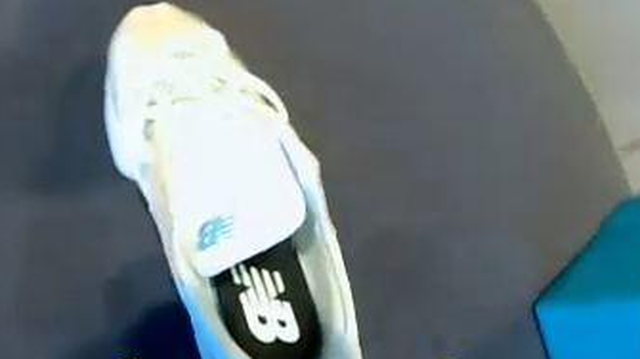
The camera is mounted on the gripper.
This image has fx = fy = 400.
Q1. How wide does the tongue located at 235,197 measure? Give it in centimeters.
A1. 6.2

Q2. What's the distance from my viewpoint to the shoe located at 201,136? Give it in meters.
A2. 0.193

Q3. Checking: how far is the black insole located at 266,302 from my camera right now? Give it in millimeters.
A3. 246

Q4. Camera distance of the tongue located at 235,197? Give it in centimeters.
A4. 18.6

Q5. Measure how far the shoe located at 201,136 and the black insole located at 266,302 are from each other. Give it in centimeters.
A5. 11.1

